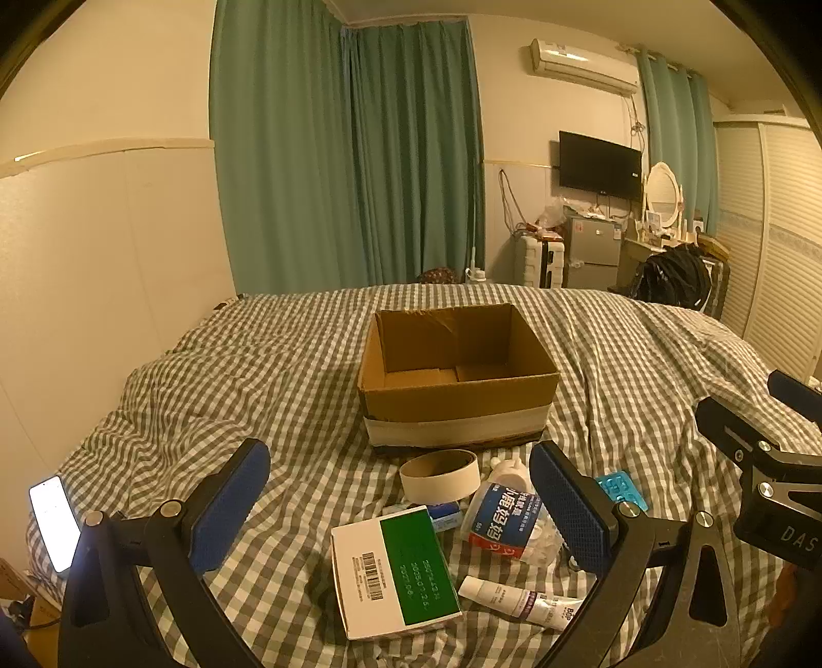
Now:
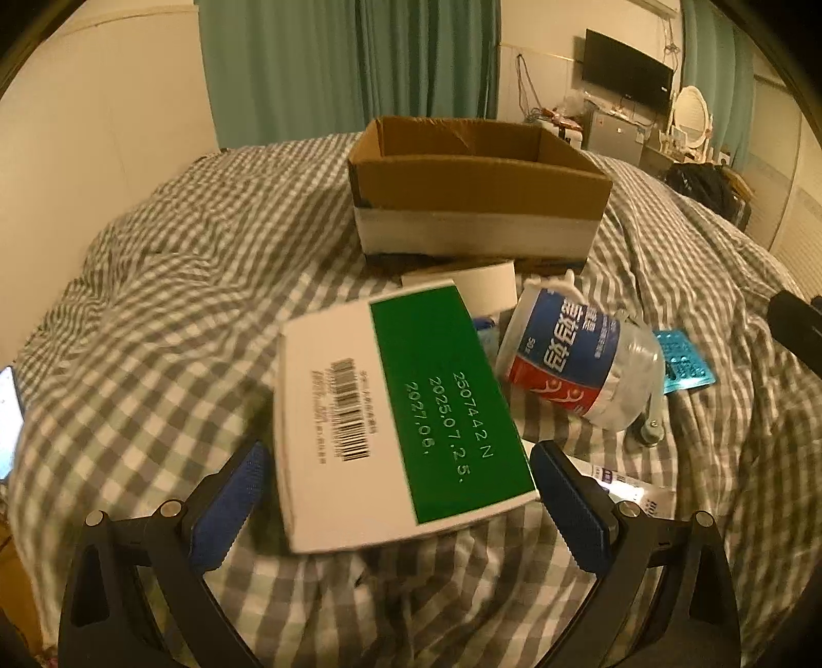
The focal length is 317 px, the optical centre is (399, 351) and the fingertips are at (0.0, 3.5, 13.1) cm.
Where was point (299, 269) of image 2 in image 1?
[324, 457]
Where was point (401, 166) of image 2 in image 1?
[397, 393]
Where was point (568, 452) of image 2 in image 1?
[510, 582]
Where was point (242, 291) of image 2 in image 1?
[280, 466]
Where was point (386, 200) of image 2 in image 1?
[386, 416]
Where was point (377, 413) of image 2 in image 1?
[386, 579]
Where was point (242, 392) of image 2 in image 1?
[304, 557]
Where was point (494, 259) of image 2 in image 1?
[466, 450]
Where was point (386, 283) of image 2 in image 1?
[389, 467]
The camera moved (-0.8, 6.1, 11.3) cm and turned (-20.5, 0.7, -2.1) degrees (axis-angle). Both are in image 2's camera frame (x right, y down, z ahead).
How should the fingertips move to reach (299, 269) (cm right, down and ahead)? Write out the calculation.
Same point in image 1: (324, 457)
Lens distortion: too large to triangulate
Depth by eye ≈ 26.1 cm
Right of the camera ≈ -8.7 cm
Down from the camera ≈ -7.2 cm
Offset = (right, down, depth) - fingertips = (-8.7, -7.2, 26.1) - (0.0, 3.5, 13.1) = (-8.7, -10.7, 13.0) cm
Between the fingers? no
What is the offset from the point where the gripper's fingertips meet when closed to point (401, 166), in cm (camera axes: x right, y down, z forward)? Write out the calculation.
Same point in image 1: (397, 393)
Lens distortion: too large to triangulate
Depth by eye ≈ 19.6 cm
Right of the camera ≈ 0.2 cm
Down from the camera ≈ -13.1 cm
Offset = (right, down, depth) - fingertips = (0.2, -13.1, 19.6) - (0.0, 3.5, 13.1) = (0.2, -16.6, 6.5) cm
Between the fingers? no
